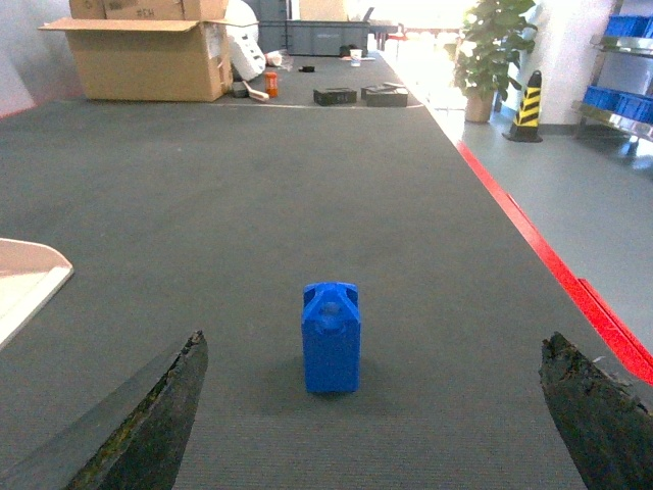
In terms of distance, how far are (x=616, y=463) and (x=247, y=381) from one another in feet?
1.043

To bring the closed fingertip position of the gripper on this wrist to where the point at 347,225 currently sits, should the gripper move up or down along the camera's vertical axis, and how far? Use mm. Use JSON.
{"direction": "up", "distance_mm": 66}

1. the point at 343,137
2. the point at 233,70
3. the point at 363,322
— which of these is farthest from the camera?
the point at 233,70

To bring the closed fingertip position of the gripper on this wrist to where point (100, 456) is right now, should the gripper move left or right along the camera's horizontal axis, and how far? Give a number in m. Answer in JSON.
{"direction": "left", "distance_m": 0.044}

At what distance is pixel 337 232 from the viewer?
61.0 cm

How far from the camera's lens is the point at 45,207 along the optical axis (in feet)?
2.207

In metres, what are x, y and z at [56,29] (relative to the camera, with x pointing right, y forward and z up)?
(-0.858, 1.263, 0.700)

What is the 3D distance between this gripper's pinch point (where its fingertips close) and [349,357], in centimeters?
22.9

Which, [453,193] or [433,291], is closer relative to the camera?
[433,291]

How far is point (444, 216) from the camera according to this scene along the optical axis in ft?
2.182

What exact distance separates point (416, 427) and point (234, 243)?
36.0 cm

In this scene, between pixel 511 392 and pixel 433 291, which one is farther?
pixel 433 291

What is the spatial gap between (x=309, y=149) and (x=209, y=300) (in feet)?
1.940

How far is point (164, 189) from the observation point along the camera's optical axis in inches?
29.42

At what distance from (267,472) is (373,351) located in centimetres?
14.7

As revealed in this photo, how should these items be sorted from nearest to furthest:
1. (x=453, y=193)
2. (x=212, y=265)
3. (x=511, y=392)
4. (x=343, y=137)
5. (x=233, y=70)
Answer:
(x=511, y=392) < (x=212, y=265) < (x=453, y=193) < (x=343, y=137) < (x=233, y=70)

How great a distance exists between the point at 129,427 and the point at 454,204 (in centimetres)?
69.5

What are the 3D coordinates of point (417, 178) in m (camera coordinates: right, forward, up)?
(0.172, 0.815, 0.150)

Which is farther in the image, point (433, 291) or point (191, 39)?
point (191, 39)

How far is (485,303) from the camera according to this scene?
0.459 m

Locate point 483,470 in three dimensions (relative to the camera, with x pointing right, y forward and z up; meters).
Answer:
(0.108, 0.287, -0.155)

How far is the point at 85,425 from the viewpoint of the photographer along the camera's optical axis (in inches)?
2.66

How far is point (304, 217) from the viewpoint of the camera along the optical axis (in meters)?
0.653

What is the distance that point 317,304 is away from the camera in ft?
1.014

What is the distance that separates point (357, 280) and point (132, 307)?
0.847ft

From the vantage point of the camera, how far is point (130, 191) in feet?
2.410

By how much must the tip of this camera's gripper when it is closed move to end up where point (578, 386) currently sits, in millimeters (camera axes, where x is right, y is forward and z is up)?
(44, -15, -6)
